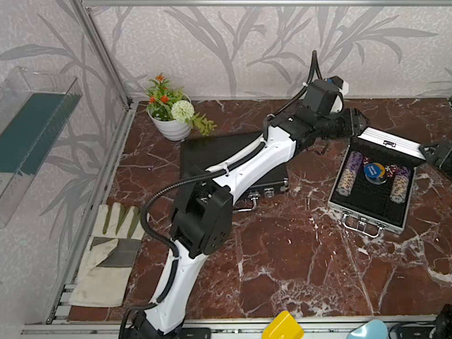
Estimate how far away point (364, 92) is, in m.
1.265
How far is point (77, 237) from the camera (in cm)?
96.3
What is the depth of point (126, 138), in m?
1.134
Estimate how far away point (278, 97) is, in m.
1.255
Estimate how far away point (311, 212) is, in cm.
95.9
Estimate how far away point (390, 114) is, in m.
1.190
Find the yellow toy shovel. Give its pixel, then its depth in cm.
(279, 337), 76.2 cm
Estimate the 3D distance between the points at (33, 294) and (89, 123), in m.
0.475
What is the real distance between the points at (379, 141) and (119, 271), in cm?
71.3
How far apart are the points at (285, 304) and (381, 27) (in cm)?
82.2
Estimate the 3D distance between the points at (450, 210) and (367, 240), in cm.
26.2
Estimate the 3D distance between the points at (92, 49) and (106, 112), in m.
0.211
